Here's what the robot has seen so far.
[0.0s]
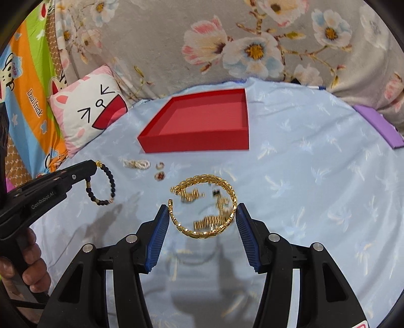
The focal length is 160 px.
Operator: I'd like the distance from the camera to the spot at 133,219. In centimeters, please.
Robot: I'd say 23.1 cm.
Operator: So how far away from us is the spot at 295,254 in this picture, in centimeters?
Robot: That's 6.5 cm.
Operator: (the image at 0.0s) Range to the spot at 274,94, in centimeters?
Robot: Approximately 40.9 cm.
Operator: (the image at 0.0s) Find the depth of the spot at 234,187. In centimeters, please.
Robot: The spot at 234,187 sits about 23.9 cm away.
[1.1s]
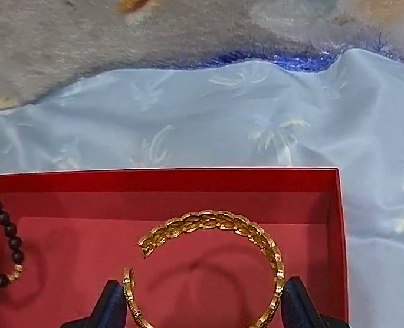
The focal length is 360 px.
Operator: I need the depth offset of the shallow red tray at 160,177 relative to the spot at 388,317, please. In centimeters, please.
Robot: Close to 4.7 cm.
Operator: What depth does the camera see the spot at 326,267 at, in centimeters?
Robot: 19.0 cm or so.
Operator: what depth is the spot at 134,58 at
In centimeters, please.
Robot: Close to 33.7 cm.
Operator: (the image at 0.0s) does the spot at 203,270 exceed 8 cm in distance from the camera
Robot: Yes.
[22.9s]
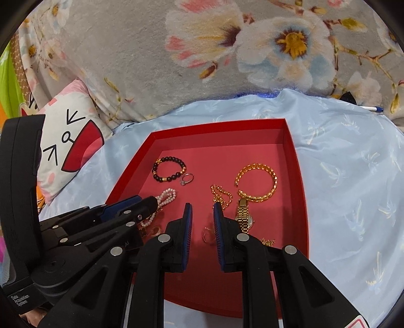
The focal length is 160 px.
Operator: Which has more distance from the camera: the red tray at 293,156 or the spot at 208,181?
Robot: It's the spot at 208,181.
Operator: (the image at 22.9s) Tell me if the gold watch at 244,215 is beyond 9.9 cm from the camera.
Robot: Yes.
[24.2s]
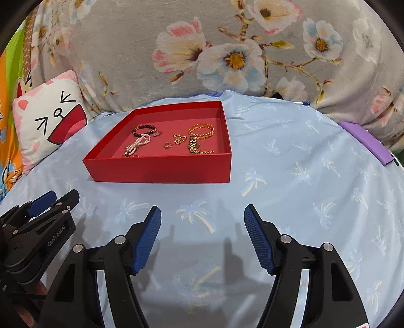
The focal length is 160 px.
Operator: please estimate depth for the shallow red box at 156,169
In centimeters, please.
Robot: That's 20.7 cm.
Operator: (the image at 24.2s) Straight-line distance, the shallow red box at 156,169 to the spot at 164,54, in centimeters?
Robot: About 40.9 cm, straight-line.
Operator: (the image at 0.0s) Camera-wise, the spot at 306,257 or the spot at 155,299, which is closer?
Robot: The spot at 306,257 is the nearer one.
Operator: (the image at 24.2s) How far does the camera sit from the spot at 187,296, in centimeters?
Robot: It's 10.5 cm away.
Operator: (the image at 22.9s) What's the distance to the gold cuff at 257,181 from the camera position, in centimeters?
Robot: The gold cuff at 257,181 sits about 20.0 cm away.
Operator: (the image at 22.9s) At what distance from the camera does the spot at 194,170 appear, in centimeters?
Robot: The spot at 194,170 sits about 24.9 cm away.
